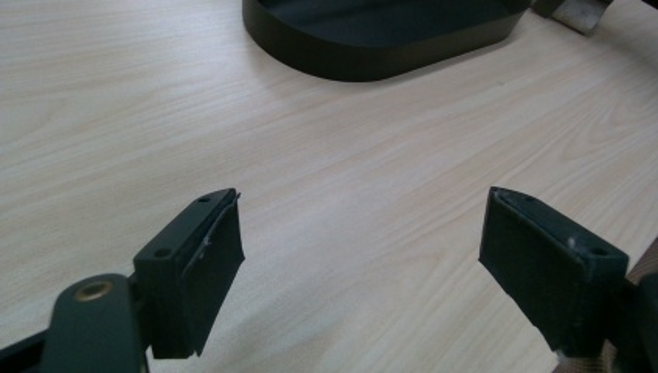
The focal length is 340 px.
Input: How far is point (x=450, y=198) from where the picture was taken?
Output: 7.9 in
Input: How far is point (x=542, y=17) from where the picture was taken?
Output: 14.7 in
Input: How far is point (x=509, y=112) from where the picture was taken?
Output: 10.3 in
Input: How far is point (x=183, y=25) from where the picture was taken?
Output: 9.6 in
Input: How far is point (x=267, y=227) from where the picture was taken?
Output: 6.6 in
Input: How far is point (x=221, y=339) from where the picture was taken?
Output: 5.4 in
